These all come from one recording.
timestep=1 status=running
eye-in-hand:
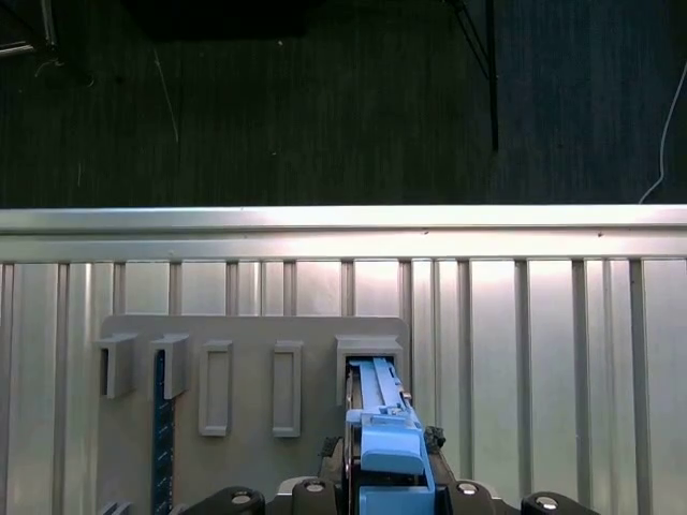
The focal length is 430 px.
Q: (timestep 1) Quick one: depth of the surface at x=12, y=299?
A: Around 11.4 inches.
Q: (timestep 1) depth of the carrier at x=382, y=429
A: 5.1 inches from the camera.
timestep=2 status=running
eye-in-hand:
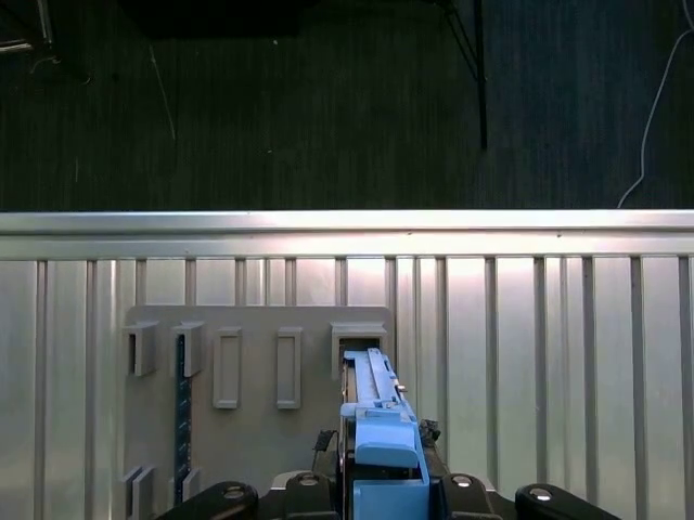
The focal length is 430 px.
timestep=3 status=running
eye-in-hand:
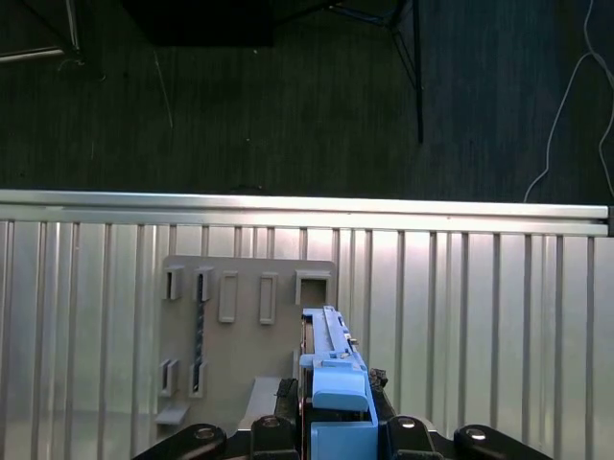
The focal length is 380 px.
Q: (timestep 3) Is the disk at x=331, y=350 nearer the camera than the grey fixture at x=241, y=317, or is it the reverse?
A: The disk is closest.
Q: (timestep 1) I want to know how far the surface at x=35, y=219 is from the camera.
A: About 11.4 inches.
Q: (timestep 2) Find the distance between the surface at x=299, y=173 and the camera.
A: Looks like 44.6 inches.
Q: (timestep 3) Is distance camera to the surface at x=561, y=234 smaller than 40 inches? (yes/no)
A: Yes
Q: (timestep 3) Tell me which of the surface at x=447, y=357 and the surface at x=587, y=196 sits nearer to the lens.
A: That's the surface at x=447, y=357.
